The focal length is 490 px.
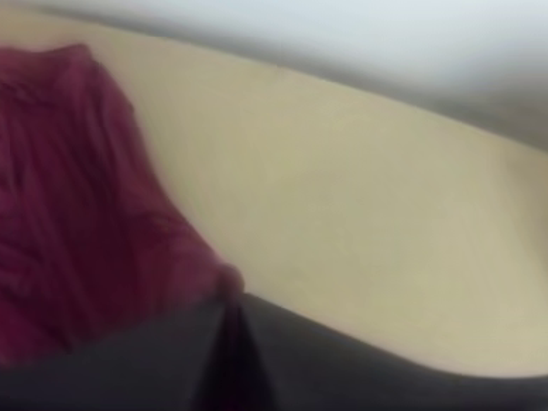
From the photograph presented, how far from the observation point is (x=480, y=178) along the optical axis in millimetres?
463

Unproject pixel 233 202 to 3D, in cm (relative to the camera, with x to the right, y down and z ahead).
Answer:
(-3.8, -0.3, 46.4)

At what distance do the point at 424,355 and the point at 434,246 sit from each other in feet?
0.34

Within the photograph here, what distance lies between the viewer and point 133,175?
46.7 centimetres

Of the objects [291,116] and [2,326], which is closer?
[2,326]

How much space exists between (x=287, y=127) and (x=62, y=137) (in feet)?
0.84

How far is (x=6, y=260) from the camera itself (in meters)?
0.42

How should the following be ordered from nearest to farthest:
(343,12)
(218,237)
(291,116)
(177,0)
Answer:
(218,237) → (291,116) → (343,12) → (177,0)

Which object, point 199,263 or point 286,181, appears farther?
point 286,181

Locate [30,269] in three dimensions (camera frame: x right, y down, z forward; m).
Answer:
(-0.229, 0.063, 0.417)

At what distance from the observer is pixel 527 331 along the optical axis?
36.6 centimetres

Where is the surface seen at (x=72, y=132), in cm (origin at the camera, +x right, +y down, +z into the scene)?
(-23.1, -8.3, 52.1)

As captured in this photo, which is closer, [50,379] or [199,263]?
[50,379]

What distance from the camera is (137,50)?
63.3 centimetres

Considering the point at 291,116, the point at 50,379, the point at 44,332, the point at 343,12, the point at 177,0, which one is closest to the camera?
the point at 50,379

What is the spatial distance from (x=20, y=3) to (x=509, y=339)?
1.12 meters

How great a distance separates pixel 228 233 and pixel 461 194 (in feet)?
0.75

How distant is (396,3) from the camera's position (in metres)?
0.57

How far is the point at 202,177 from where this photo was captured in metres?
0.49

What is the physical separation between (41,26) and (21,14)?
0.09 metres

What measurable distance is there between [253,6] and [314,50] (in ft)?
0.36

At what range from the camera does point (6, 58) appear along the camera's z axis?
2.034 ft

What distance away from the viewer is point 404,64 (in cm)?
63.0
